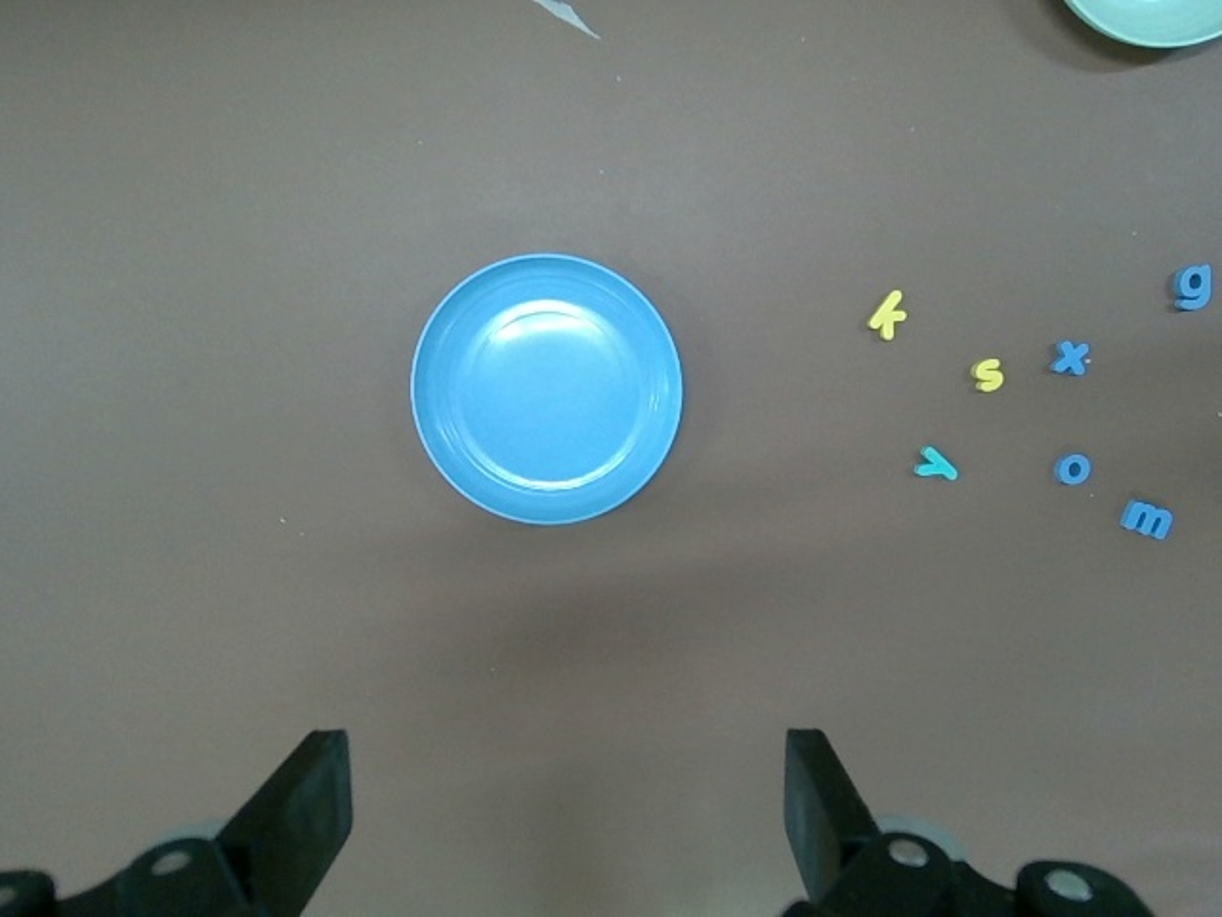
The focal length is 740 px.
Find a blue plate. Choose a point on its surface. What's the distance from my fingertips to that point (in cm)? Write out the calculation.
Where the fingertips would meet: at (570, 746), depth ≈ 16.4 cm
Blue plate: at (545, 371), depth ≈ 55.7 cm
Ahead = object depth - fingertip depth = 55.7 - 16.4 = 39.3 cm
Right of the fingertips ≈ -4.4 cm
Down from the fingertips ≈ -13.4 cm
Distance = √(ahead² + right² + down²) = √(39.3² + (-4.4)² + (-13.4)²) = 41.8 cm
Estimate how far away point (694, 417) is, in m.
0.572
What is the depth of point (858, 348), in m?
0.568
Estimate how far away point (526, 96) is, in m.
0.531
